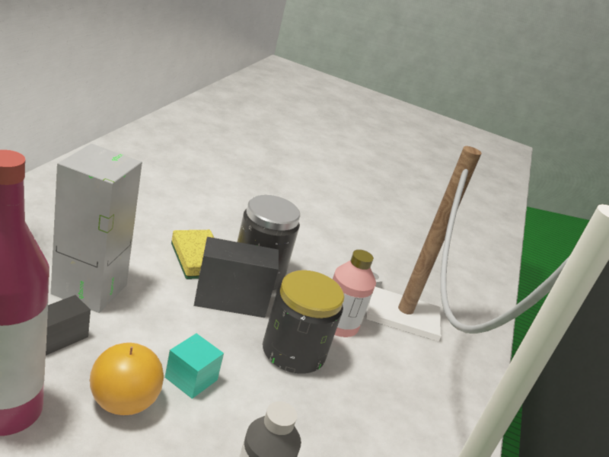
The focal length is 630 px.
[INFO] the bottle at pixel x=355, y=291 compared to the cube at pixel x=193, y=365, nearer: The cube
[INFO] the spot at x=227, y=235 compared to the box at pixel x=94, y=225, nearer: The box at pixel x=94, y=225
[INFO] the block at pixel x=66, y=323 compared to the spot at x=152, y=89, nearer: The block at pixel x=66, y=323
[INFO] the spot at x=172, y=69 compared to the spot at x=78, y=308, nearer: The spot at x=78, y=308
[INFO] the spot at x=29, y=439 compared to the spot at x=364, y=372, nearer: The spot at x=29, y=439
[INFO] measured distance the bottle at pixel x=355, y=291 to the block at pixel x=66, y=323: 37.3 centimetres
